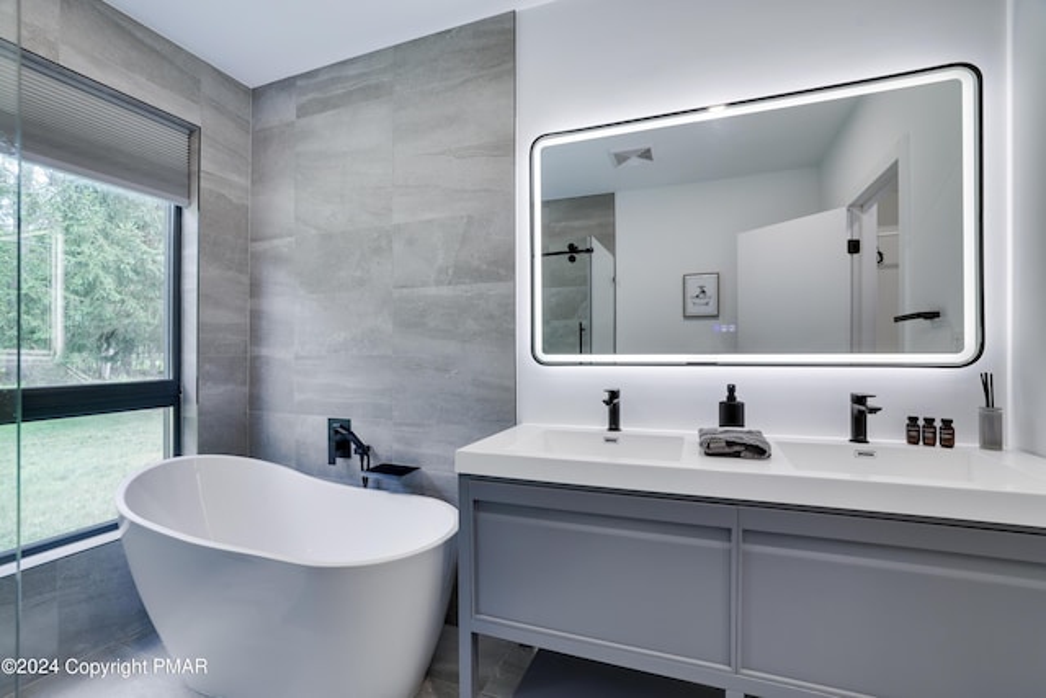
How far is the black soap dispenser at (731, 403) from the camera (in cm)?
152.3
